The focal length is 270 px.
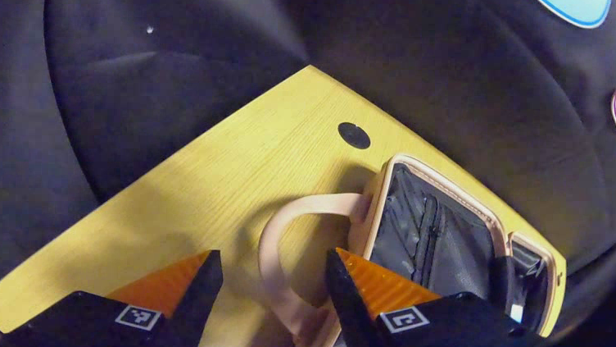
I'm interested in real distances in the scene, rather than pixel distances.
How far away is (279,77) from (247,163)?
0.899ft

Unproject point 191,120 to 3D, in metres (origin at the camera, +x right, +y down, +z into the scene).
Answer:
(-0.198, -0.097, 0.412)

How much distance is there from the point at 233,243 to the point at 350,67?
1.224 feet

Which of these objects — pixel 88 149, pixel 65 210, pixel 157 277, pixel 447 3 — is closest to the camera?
pixel 157 277

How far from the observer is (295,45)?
0.419 meters

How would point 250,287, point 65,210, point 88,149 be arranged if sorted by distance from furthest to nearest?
point 88,149
point 65,210
point 250,287

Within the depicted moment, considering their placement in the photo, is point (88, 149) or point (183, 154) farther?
point (88, 149)

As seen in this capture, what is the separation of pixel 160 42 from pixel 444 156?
22.64 inches

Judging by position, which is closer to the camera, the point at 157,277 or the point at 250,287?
the point at 157,277

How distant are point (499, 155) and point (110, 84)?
0.687 metres

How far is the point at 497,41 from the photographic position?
23.6 cm

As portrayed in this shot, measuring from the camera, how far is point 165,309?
0.259 ft

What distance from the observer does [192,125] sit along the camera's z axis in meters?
0.415

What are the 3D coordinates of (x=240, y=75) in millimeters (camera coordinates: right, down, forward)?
(-121, -199, 437)

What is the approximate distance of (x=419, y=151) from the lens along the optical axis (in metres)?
0.454

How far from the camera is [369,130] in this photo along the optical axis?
0.421 metres

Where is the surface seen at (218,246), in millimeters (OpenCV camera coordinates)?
(-74, 73, 211)

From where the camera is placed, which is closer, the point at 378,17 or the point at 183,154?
the point at 183,154

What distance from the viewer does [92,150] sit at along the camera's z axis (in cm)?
31.1

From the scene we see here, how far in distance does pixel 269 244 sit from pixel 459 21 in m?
0.358

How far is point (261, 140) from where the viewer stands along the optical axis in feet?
1.017

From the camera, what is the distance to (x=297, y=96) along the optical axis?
39.4cm

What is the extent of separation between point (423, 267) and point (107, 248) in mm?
274
